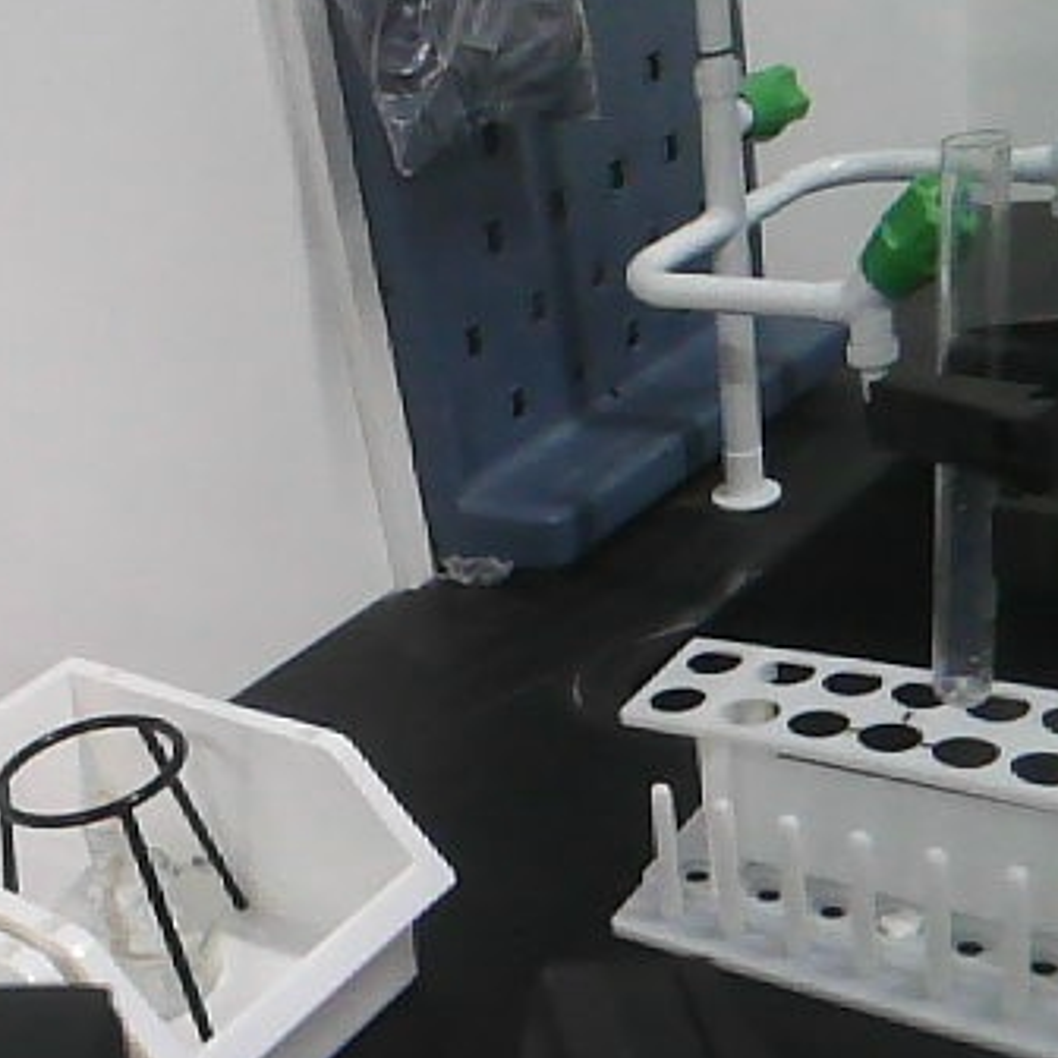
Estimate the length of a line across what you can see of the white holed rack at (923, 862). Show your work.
Real span ≈ 12.0 cm
Edge pixels: (896, 1017), (951, 710)
Apparent span = √((951 − 896)² + (1017 − 710)²) = 312 px
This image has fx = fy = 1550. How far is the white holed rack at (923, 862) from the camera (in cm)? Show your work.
Depth = focal length × real span ÷ apparent span = 1550 × 12.0 ÷ 312 = 59.6 cm
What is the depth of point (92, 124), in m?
0.797
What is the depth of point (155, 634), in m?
0.894
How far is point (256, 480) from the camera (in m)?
0.926
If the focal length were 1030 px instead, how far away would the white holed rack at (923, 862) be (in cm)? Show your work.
Depth = focal length × real span ÷ apparent span = 1030 × 12.0 ÷ 312 = 39.6 cm
